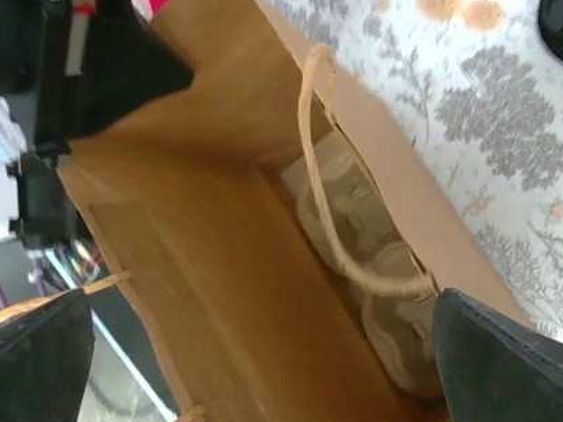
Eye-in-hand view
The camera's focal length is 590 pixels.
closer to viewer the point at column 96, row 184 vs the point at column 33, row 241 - The point at column 96, row 184
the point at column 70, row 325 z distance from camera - 13.1 cm
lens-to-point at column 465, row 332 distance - 12.4 cm
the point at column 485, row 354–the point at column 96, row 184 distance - 22.3 cm
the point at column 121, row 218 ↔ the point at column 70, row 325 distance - 16.6 cm
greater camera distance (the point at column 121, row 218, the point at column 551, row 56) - The point at column 551, row 56
